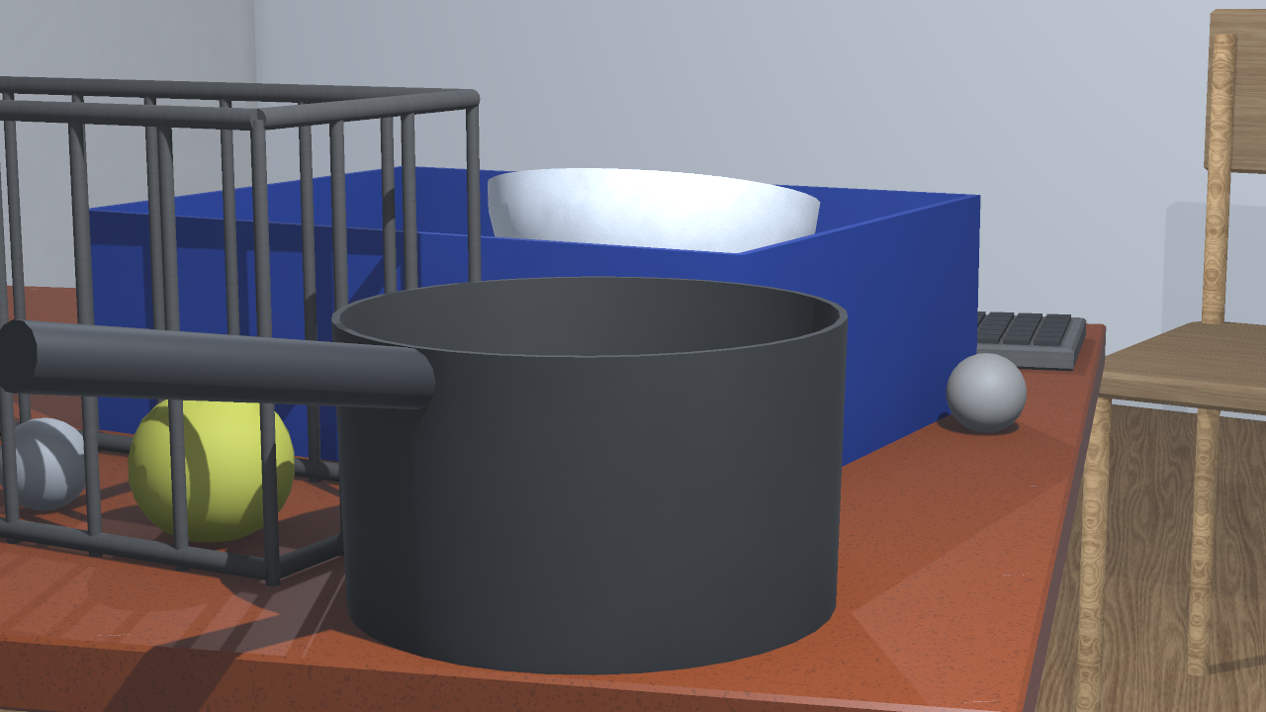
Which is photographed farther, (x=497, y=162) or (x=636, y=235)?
(x=497, y=162)

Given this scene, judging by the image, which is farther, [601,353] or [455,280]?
[455,280]

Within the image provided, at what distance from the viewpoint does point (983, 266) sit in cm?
466.7

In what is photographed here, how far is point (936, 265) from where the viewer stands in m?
1.180

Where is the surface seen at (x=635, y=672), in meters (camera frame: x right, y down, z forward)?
(0.001, 0.113, 0.772)

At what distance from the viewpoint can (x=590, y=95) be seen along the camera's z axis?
516.2cm

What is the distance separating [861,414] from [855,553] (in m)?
0.188

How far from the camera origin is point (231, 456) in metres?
0.920

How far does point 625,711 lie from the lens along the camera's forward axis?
762 millimetres

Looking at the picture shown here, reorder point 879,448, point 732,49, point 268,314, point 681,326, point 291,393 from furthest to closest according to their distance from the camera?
1. point 732,49
2. point 879,448
3. point 681,326
4. point 268,314
5. point 291,393

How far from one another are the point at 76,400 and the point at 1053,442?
1.834 feet

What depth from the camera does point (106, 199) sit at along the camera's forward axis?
17.521 ft

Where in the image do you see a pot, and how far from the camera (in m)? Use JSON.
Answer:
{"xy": [543, 459], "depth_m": 0.756}

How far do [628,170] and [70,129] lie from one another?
30.8cm

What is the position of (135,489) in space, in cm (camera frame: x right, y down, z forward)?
(-21.3, 5.7, 93.3)

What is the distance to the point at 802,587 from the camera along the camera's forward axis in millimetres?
807

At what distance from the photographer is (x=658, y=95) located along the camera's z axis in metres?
5.058

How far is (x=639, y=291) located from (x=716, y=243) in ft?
0.595
